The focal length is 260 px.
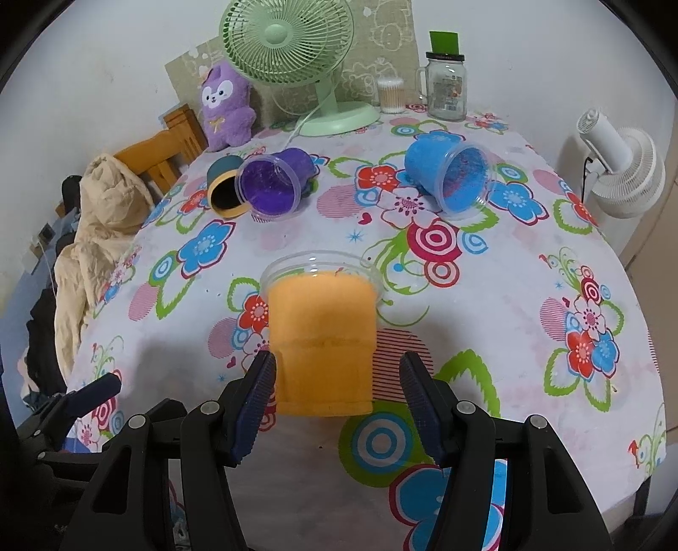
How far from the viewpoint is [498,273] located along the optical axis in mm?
188

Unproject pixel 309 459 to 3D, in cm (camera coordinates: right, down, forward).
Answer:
(-1.7, 10.7, 13.9)

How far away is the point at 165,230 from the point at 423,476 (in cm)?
44.2

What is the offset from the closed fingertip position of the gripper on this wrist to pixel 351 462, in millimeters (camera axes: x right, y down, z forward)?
(8, 68, 5)

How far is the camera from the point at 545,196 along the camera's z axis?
231 mm

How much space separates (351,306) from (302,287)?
2.6 cm

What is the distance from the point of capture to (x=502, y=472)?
4.19 inches

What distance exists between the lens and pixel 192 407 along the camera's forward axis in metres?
0.171

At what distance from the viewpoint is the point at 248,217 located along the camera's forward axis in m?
0.300

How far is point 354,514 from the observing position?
0.113m

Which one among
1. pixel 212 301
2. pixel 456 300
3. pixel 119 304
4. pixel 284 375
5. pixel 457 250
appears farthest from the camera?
pixel 119 304

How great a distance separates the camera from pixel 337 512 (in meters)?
0.115

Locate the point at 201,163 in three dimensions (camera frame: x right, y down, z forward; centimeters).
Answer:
(-30.7, -28.7, 48.6)

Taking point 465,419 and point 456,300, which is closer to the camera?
point 465,419

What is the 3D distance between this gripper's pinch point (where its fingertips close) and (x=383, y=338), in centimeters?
5.9

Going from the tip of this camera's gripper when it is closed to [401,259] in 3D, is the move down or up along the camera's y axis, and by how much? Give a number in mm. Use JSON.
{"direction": "up", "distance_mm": 62}

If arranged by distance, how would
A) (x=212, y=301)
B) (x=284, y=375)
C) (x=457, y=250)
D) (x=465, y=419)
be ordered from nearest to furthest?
(x=465, y=419) < (x=284, y=375) < (x=457, y=250) < (x=212, y=301)

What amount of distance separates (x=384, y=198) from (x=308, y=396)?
0.734 ft

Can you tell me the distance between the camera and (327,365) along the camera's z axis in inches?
4.68

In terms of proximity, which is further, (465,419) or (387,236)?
(387,236)

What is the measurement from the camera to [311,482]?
130 millimetres

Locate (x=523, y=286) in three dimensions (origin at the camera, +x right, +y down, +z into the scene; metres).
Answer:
(0.155, -0.003, 0.176)

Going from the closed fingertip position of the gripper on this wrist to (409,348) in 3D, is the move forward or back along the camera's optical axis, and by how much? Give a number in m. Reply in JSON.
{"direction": "forward", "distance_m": 0.041}

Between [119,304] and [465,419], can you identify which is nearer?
[465,419]

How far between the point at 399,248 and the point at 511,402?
0.155 m

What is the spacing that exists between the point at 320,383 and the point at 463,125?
0.493 m

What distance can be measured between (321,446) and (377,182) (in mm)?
276
